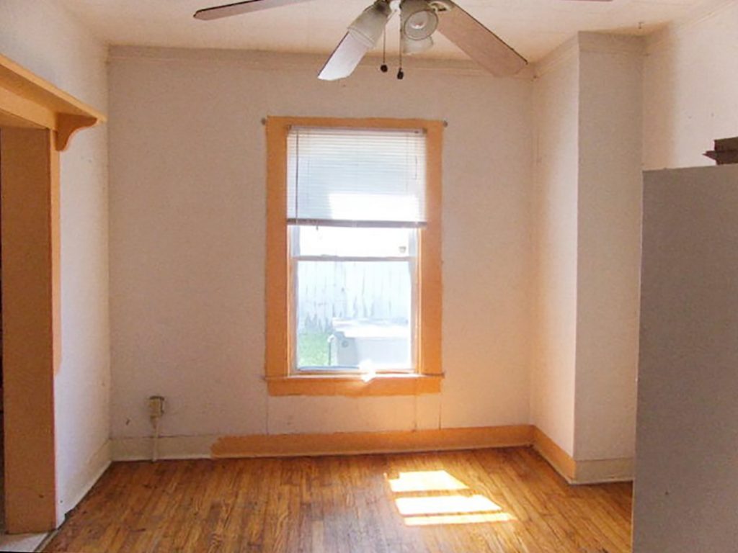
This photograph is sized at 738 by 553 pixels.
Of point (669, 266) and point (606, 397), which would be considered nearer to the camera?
point (669, 266)

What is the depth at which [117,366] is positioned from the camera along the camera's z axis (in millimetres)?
3625

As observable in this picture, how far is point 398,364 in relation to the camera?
3.87 m

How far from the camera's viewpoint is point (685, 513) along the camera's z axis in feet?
4.79

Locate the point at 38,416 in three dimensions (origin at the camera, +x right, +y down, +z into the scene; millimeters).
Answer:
(-1510, 640, 2676)

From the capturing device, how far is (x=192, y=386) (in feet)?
12.1

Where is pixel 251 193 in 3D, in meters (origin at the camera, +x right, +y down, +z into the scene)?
(-0.74, -0.52, 3.66)

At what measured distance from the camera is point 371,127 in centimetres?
370

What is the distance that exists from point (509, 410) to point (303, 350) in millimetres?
1440

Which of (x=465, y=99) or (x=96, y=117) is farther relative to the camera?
(x=465, y=99)

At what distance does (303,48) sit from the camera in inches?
140

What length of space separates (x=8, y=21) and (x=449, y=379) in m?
3.02

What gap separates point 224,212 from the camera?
3652mm

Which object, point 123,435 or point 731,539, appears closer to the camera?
point 731,539

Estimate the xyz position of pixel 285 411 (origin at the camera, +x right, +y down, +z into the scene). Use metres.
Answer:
(-0.54, 0.87, 3.75)

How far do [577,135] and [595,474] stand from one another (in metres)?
1.95

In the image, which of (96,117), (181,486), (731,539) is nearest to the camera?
(731,539)

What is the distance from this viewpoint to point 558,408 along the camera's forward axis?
3578 mm

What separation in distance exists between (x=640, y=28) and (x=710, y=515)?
2.69 meters

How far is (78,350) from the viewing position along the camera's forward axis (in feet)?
10.2

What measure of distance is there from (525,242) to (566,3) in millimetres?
1511

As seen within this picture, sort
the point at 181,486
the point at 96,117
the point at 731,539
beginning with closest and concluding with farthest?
the point at 731,539
the point at 96,117
the point at 181,486

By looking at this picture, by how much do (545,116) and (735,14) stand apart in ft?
3.92
